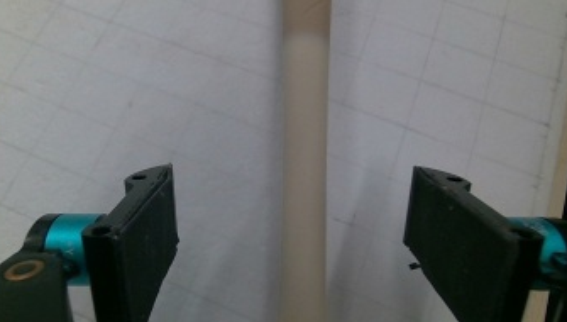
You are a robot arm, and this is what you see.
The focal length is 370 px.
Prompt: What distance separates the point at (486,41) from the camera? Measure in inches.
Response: 5.8 in

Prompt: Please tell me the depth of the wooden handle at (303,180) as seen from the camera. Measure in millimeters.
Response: 122 mm

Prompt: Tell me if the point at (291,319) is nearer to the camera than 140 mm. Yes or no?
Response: Yes

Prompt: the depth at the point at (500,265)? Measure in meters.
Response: 0.067 m

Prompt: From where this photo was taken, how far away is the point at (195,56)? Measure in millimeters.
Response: 139 mm

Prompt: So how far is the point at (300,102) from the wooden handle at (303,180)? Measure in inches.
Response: 1.1 in

